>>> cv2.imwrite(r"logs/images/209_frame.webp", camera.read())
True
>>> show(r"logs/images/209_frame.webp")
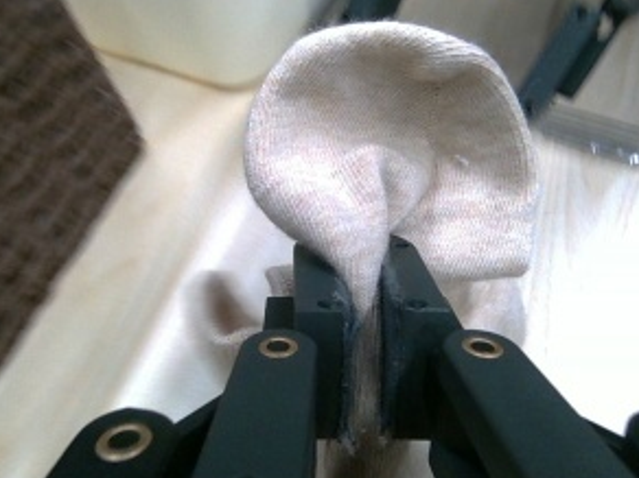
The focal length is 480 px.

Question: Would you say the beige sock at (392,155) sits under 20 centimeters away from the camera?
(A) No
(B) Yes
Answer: B

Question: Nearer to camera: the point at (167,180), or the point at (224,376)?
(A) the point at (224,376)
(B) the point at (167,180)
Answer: A

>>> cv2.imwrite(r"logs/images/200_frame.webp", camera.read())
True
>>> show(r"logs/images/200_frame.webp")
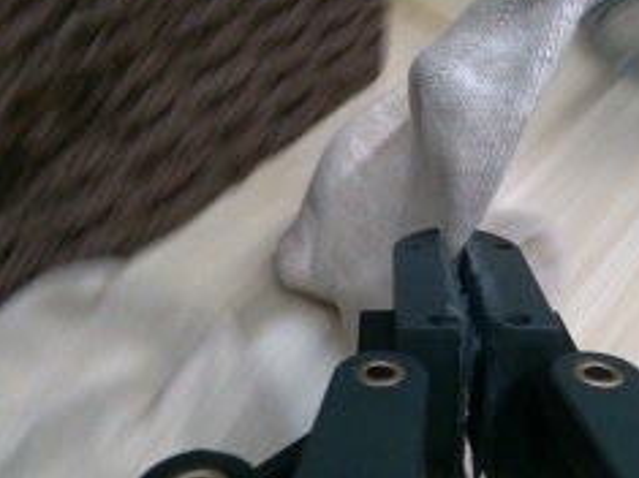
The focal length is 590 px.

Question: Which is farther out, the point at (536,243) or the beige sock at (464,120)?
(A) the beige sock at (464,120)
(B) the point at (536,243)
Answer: B

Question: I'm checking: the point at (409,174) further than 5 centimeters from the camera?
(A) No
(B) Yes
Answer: B

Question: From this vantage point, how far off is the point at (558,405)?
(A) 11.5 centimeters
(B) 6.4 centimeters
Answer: B

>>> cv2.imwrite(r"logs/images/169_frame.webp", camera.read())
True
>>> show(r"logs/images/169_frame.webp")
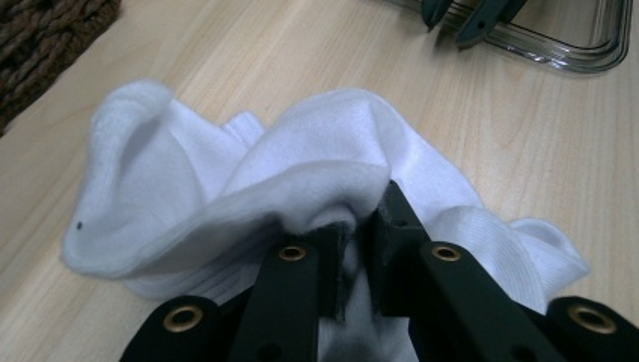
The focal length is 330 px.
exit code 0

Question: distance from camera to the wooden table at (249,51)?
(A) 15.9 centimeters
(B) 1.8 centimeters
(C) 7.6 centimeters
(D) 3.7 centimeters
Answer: A

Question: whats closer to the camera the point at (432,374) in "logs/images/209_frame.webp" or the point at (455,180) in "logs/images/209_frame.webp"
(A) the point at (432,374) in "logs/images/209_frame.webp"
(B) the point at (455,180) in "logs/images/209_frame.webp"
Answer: A

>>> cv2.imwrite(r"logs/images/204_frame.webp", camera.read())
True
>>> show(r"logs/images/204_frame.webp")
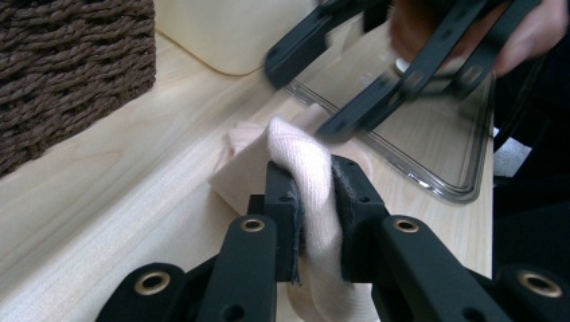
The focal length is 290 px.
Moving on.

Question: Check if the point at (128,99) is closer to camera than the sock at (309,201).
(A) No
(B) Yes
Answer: A

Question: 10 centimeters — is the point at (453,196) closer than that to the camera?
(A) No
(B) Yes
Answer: A

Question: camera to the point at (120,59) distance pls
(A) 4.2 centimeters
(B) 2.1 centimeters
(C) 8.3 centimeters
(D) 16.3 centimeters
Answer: D

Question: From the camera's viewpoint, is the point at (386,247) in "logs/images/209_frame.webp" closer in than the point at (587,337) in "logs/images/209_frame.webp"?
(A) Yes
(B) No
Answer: A

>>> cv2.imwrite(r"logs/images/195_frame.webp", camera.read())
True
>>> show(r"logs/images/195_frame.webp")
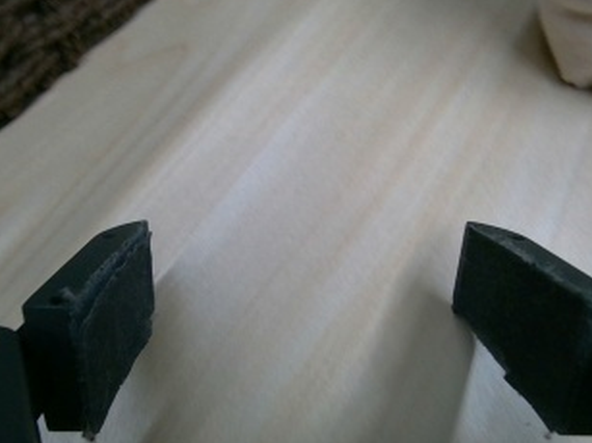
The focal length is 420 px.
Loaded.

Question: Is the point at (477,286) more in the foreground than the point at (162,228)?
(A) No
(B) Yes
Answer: B

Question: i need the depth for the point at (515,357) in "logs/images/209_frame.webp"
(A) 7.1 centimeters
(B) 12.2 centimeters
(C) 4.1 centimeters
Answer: A

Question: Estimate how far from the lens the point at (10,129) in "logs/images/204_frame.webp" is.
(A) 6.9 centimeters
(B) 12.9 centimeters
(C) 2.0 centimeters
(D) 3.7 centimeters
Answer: B

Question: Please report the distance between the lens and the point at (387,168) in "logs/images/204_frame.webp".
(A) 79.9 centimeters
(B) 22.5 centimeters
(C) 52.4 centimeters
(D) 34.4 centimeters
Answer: B

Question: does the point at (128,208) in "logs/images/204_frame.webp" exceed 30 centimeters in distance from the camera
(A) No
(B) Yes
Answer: A

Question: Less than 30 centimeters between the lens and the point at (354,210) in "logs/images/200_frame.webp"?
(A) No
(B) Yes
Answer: B

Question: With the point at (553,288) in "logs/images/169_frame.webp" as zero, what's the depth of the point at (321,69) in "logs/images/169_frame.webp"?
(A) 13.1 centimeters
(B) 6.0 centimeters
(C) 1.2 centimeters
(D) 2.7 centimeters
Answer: B

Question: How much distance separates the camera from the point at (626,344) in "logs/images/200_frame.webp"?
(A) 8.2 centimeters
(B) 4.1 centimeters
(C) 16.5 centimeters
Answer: C

